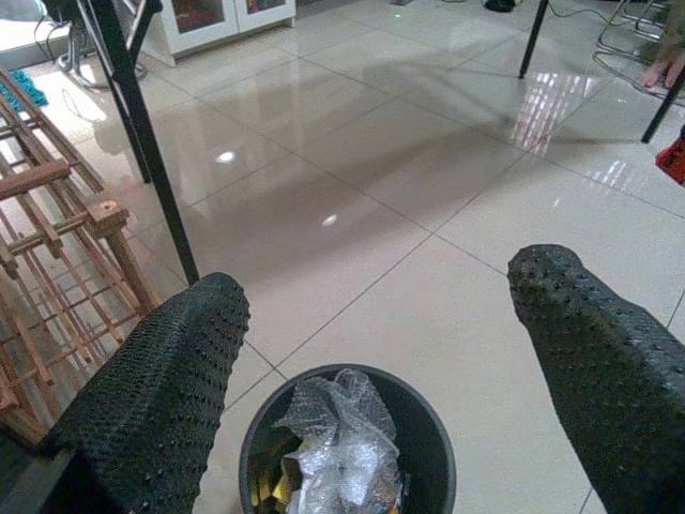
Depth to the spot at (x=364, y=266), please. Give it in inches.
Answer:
About 41.5 in from the camera.
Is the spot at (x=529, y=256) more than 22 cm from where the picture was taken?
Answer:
Nope
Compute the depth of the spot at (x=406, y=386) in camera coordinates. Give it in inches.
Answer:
Somewhere near 22.8 in.
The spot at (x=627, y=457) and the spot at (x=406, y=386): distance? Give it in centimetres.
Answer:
Around 53.8 cm.
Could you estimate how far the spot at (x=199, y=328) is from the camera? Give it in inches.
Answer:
Somewhere near 3.0 in.
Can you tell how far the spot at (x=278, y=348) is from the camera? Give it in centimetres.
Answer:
Depth: 89.4 cm.
